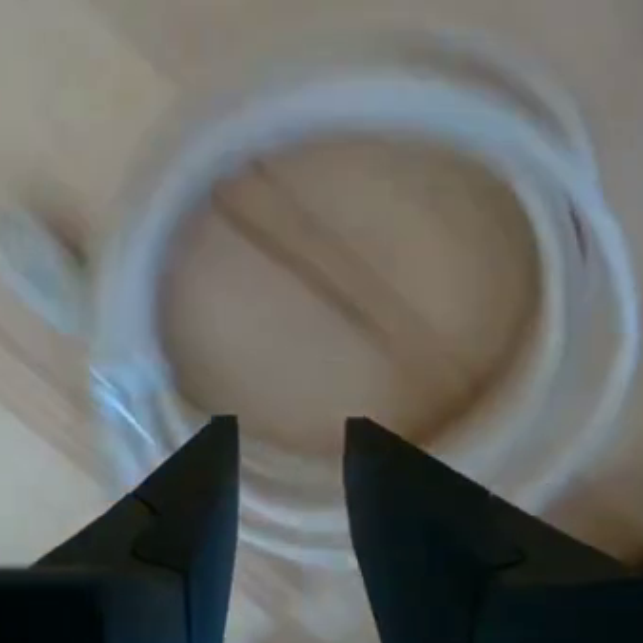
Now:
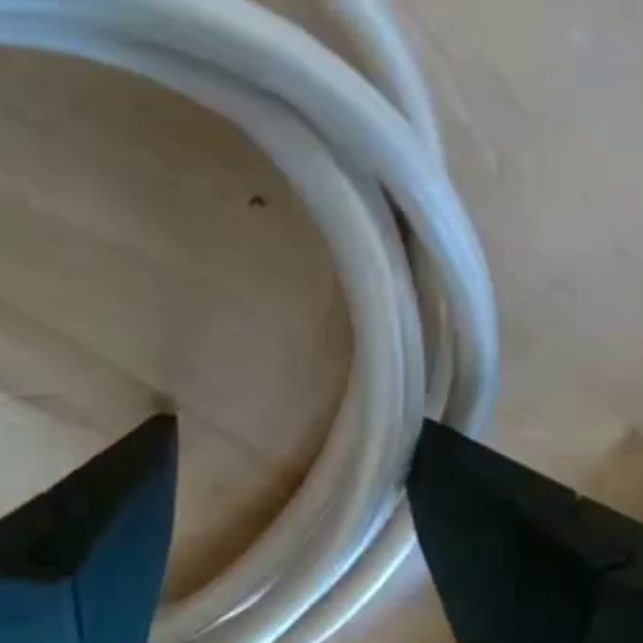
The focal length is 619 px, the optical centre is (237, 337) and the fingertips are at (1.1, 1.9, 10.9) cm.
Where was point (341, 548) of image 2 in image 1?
[494, 447]
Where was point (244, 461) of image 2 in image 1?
[453, 366]
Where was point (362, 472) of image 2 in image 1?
[520, 404]
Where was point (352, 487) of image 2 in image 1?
[512, 413]
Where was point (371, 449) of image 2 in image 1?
[532, 388]
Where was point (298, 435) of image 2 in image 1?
[491, 354]
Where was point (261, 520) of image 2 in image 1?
[447, 416]
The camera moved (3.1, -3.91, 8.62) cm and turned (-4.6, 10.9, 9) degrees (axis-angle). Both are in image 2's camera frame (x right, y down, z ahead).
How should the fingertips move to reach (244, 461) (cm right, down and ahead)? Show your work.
Same point in image 1: (453, 366)
Lens distortion: small
Without the rotation = (453, 366) rotated by (4.6, -10.9, -9) degrees = (326, 292)
Shift in y = 292 - 461 = -169 px
Pixels from centre = 292 - 337 = -45 px
Depth = (focal length × move down - pixels from centre × move ahead) / shift = (619 × (-3.91) - (-45) × 8.62) / (-169) = (-2420.29 - (-387.9)) / (-169) = -2032.39 / (-169) = 12.0 cm
Right of the camera = (x - centre x) × depth / focal length = (244 - 237) × 12.0 / 619 = 0.1 cm
Down from the camera = (y - centre y) × depth / focal length = (461 - 337) × 12.0 / 619 = 2.4 cm
From the fingertips = (right, down, depth) - fingertips = (0.1, 2.4, 12.0) - (1.1, 1.9, 10.9) = (-1.0, 0.5, 1.1) cm
If I closed now, would that point be between the fingertips? maybe
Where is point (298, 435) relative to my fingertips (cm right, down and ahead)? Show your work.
Same point in image 1: (491, 354)
Lens distortion: small
Without the rotation = (491, 354) rotated by (4.6, -10.9, -9) degrees = (359, 276)
Shift in y = 276 - 435 = -159 px
Pixels from centre = 276 - 337 = -61 px
Depth = (focal length × move down - pixels from centre × move ahead) / shift = (619 × (-3.91) - (-61) × 8.62) / (-159) = (-2420.29 - (-525.82)) / (-159) = -1894.47 / (-159) = 11.9 cm
Right of the camera = (x - centre x) × depth / focal length = (298 - 237) × 11.9 / 619 = 1.2 cm
Down from the camera = (y - centre y) × depth / focal length = (435 - 337) × 11.9 / 619 = 1.9 cm
From the fingertips = (right, down, depth) - fingertips = (1.2, 1.9, 11.9) - (1.1, 1.9, 10.9) = (0.1, 0.0, 1.0) cm
If I closed now, would that point be between the fingertips? maybe
